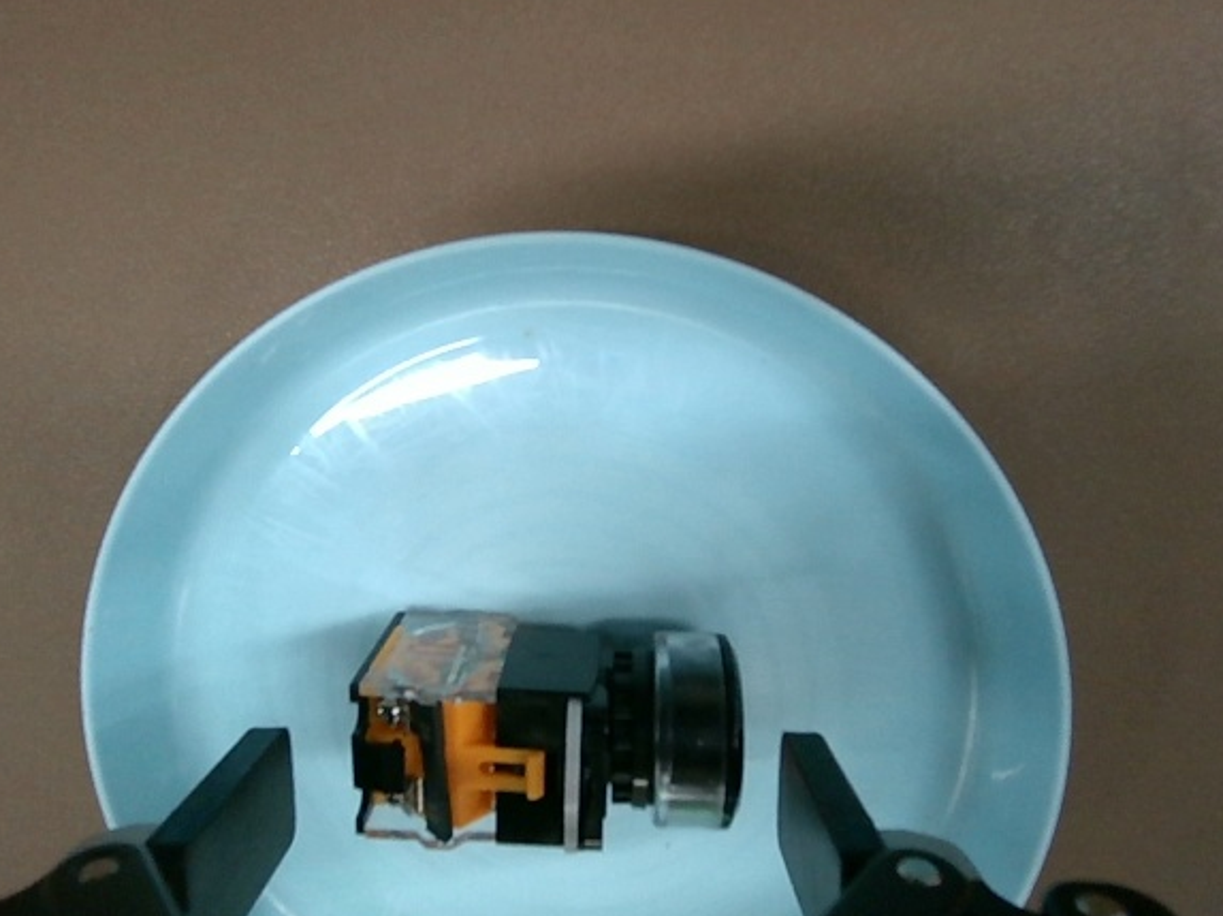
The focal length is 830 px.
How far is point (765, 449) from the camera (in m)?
0.16
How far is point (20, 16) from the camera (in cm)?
15.6
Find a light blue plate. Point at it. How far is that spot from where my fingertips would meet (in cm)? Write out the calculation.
Where the fingertips would meet: at (535, 776), depth ≈ 16.4 cm
Light blue plate: at (560, 428), depth ≈ 15.8 cm
Ahead = object depth - fingertip depth = 15.8 - 16.4 = -0.6 cm
Right of the fingertips ≈ 0.5 cm
Down from the fingertips ≈ -6.9 cm
Distance = √(ahead² + right² + down²) = √((-0.6)² + 0.5² + (-6.9)²) = 6.9 cm
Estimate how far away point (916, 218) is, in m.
0.15
